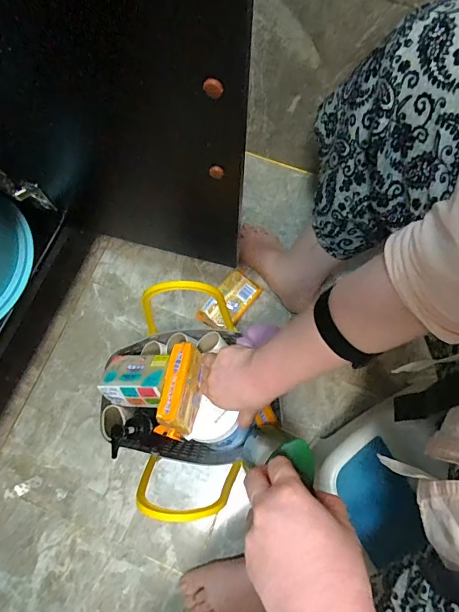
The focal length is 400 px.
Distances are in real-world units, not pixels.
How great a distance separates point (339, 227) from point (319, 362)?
9.86 inches

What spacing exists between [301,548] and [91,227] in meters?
0.483

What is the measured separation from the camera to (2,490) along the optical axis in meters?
0.698

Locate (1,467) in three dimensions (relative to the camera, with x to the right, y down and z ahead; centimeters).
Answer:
(-40.1, 28.4, 70.7)

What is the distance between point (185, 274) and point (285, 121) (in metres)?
0.348

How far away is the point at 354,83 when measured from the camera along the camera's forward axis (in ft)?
1.695

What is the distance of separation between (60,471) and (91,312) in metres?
0.291

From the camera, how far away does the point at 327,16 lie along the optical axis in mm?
548

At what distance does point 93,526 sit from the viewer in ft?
2.243

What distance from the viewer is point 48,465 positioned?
0.712 m

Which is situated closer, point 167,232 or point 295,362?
point 295,362

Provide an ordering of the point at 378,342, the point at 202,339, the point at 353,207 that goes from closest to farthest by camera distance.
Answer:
the point at 378,342, the point at 353,207, the point at 202,339

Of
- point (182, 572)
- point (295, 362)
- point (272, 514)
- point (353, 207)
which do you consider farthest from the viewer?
point (182, 572)

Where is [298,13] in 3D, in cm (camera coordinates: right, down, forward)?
(9.7, -41.1, 55.7)

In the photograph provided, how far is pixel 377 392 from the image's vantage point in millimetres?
737

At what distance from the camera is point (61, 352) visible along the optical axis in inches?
29.89

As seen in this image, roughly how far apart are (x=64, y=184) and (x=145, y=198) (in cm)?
10.4

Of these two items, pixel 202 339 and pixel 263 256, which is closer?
pixel 202 339

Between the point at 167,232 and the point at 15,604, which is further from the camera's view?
the point at 15,604

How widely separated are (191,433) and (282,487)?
28.8 centimetres

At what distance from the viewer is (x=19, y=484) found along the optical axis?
0.703m

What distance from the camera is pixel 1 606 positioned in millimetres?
652

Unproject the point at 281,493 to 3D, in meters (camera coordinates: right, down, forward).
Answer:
(0.037, 0.135, 0.290)
